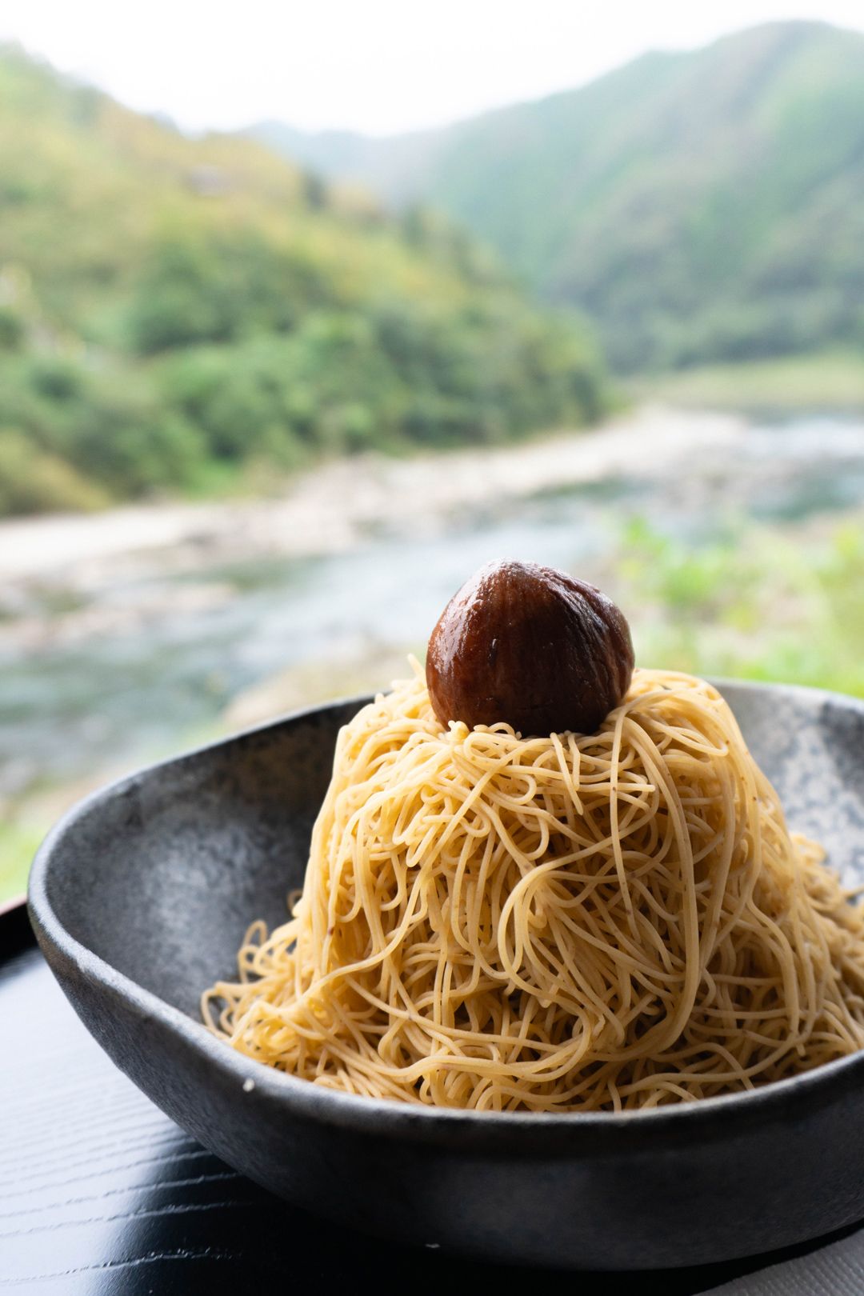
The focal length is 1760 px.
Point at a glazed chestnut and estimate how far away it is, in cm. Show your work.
Pixel: (527, 651)
Edge pixels: (429, 651), (631, 654)
Span in the image = sqrt((631 - 429)^2 + (654 - 651)^2) = 202 px
Real span: about 3.3 cm
Depth = focal length * real span / span in the image = 1760 * 3.3 / 202 = 28.8 cm
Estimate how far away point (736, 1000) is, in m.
0.278
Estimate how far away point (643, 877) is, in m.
0.274
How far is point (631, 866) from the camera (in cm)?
27.3
